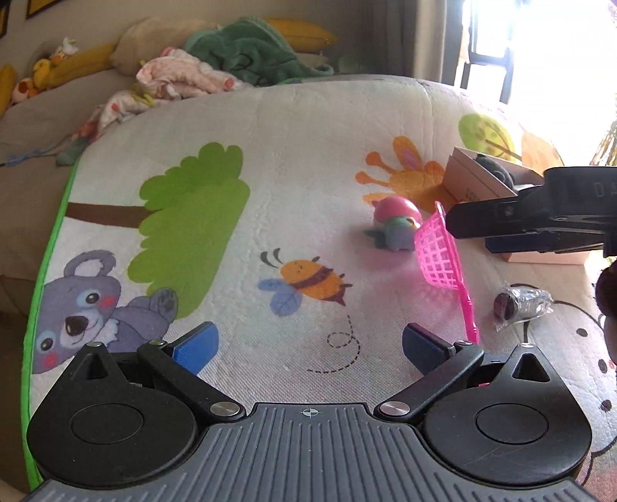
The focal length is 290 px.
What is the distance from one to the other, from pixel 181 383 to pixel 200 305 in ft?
0.43

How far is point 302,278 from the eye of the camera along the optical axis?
0.23 m

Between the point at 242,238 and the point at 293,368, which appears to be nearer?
the point at 293,368

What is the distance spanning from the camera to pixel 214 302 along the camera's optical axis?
0.20m

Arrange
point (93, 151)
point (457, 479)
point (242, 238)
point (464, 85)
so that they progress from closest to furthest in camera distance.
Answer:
point (457, 479) < point (242, 238) < point (93, 151) < point (464, 85)

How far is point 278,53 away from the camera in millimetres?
764

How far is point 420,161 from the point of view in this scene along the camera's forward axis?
0.43 metres

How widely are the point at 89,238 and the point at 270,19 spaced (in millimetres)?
1011

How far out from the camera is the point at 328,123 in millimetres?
403

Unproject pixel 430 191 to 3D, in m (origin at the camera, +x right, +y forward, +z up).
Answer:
(0.178, 0.392, 0.093)

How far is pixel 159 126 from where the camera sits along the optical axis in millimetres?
375

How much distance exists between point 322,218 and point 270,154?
0.15 metres

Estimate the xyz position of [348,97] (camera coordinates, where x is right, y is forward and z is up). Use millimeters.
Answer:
(62, 415, 253)

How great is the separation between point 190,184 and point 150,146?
0.379 feet

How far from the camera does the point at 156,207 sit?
0.965 feet

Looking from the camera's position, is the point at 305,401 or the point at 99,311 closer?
the point at 305,401

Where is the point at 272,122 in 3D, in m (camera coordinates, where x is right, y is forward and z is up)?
(-0.054, 0.391, 0.195)

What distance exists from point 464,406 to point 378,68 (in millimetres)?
1065

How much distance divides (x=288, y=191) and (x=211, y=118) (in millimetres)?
181

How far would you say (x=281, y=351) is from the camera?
17.0cm

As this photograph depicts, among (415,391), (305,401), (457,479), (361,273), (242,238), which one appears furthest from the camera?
(242,238)

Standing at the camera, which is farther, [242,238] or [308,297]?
[242,238]

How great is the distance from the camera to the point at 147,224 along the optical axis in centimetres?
26.6
